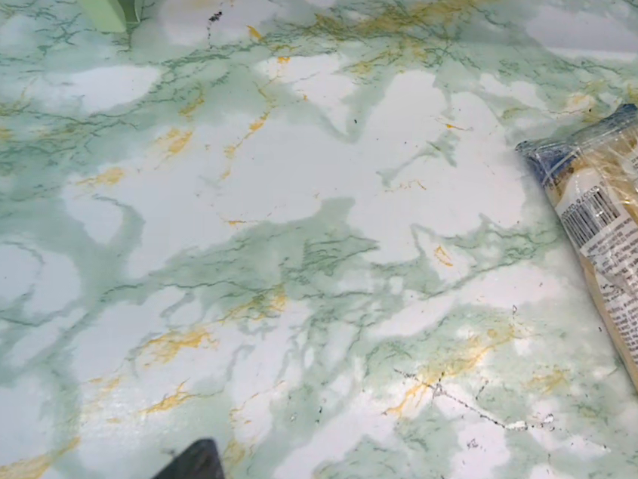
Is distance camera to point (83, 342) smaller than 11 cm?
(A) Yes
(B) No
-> (B) No
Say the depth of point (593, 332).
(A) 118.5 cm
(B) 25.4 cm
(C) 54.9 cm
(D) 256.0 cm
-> (B) 25.4 cm
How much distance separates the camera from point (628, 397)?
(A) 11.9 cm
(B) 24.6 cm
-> (B) 24.6 cm
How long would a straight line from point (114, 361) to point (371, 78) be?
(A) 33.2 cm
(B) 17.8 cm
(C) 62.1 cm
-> (B) 17.8 cm
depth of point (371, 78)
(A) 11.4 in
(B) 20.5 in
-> (A) 11.4 in
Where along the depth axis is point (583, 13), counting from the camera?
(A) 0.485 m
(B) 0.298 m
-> (B) 0.298 m
